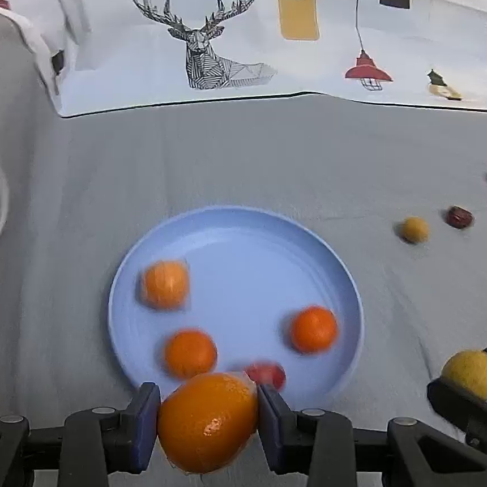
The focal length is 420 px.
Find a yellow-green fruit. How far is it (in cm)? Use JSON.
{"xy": [472, 368], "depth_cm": 15.6}
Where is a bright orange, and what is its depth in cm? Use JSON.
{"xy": [208, 420], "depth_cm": 11.9}
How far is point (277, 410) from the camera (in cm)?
11.2
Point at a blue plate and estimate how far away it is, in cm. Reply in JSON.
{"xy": [258, 267], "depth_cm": 36.1}
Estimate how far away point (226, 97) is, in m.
0.507
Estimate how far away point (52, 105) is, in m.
0.460
